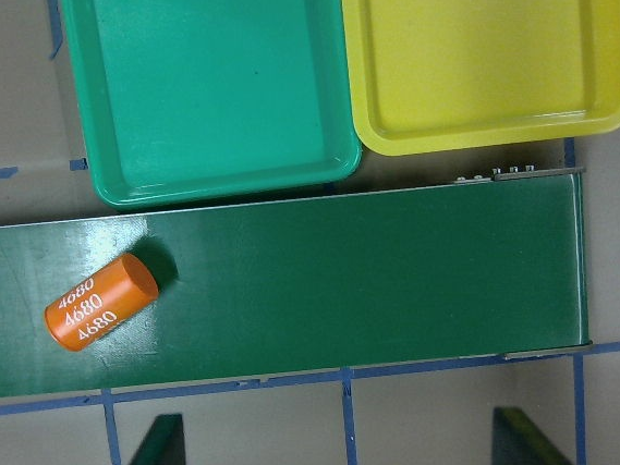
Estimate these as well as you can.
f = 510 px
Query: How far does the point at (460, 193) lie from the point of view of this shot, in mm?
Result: 427
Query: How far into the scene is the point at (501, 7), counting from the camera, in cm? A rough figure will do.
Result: 48
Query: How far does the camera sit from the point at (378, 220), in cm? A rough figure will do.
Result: 43
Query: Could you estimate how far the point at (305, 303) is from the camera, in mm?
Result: 433
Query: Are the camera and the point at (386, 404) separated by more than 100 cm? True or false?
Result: false
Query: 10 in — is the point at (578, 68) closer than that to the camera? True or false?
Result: false
